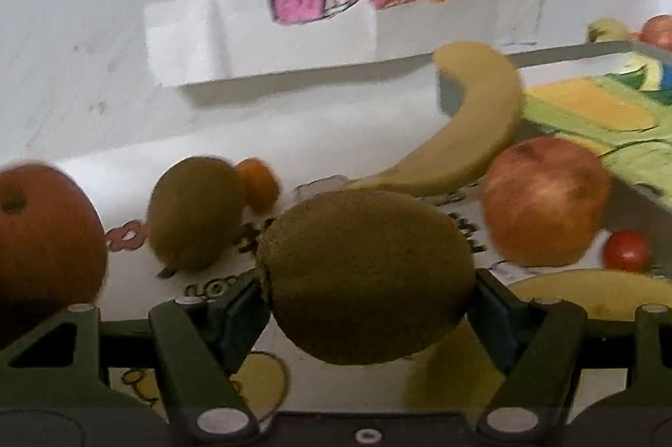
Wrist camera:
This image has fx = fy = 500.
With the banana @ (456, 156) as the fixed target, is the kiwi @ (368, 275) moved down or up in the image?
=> up
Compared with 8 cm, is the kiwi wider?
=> nope
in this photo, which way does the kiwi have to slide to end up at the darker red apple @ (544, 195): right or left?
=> right
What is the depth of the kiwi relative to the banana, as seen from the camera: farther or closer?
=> closer
